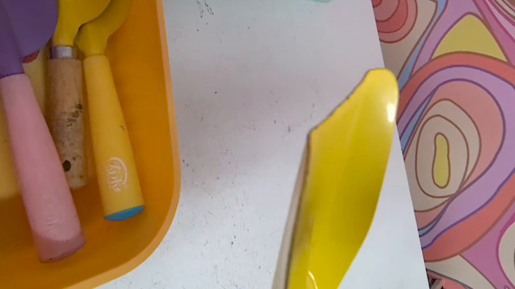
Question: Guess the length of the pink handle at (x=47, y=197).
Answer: 10.1 centimeters

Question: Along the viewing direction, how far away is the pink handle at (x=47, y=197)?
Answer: 21.9 centimeters

